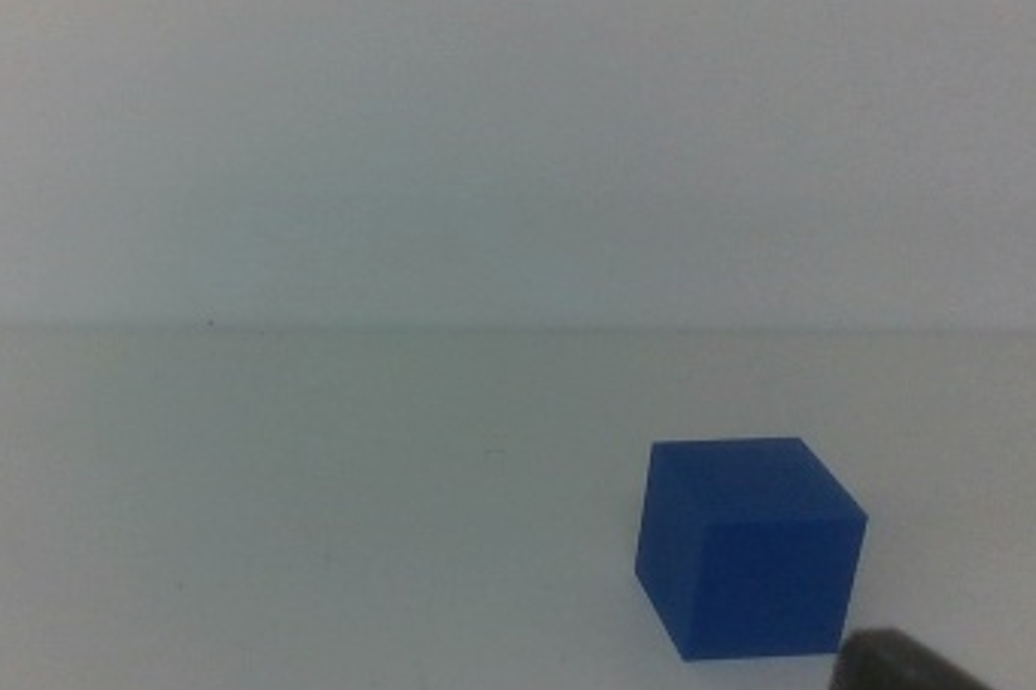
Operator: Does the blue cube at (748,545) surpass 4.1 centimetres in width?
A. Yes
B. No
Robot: A.
